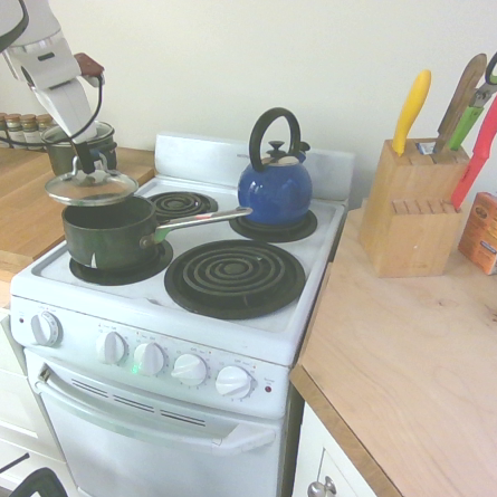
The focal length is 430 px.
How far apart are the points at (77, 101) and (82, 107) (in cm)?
1.0
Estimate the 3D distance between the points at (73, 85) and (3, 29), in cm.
9.7
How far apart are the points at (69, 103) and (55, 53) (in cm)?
6.6
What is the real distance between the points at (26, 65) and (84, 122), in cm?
9.4
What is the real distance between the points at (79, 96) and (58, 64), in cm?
4.4
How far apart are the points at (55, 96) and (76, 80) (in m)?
0.04
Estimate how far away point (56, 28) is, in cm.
58.2
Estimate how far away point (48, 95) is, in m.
0.56
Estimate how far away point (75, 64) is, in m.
0.56
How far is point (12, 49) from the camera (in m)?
0.56
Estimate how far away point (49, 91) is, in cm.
56.2
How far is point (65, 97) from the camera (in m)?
0.57
